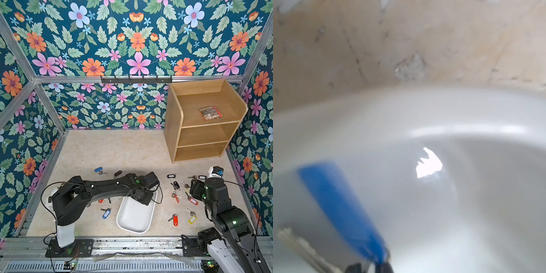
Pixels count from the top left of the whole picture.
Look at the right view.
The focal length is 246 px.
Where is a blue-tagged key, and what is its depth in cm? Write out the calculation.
Pixel: (340, 208)
Edge pixels: (331, 222), (360, 202)
Size in the image = √((360 - 331)² + (222 - 202)²) = 35 px
Real size ≈ 1.4 cm
Depth = focal length · real size / size in the image = 246 · 1.4 / 35 = 9.8 cm
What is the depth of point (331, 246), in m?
0.099
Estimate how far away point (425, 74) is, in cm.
8.7
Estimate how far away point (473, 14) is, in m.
0.083
